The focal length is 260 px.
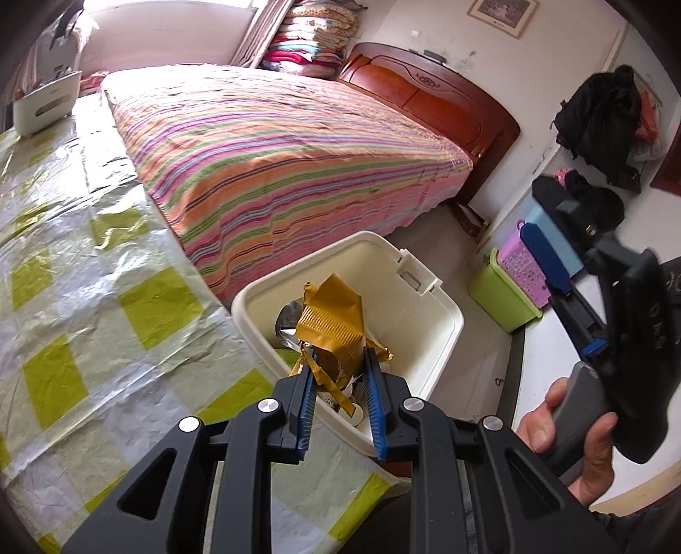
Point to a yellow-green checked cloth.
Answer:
[85, 298]

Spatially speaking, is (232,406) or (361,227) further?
(361,227)

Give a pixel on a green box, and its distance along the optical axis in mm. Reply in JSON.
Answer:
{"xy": [502, 298], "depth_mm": 1113}

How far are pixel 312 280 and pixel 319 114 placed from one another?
676 mm

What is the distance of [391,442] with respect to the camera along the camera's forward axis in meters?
0.065

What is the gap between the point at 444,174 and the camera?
111.0 cm

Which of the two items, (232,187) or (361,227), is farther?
(361,227)

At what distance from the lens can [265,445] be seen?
62 mm

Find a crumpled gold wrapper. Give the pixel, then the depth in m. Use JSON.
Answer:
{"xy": [334, 324], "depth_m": 0.117}

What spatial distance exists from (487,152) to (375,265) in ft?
6.446

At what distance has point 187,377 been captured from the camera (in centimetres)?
14.1

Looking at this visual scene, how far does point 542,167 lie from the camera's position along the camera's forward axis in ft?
3.099

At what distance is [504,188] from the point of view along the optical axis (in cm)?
169.9

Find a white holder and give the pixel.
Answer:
(43, 107)

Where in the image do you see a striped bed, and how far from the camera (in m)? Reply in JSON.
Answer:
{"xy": [277, 149], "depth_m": 0.376}

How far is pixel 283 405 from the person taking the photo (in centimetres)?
8.0

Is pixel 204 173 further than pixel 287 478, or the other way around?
pixel 204 173

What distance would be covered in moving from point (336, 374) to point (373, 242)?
23.6 centimetres

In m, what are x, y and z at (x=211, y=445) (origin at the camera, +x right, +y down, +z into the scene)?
(-0.038, 0.046, 0.061)

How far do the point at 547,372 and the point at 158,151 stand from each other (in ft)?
4.203

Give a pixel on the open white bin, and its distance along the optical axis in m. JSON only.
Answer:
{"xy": [426, 341], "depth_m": 0.311}

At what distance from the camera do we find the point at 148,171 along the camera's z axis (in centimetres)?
28.5

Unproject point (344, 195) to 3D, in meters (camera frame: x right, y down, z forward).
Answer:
(0.010, -0.210, 0.563)
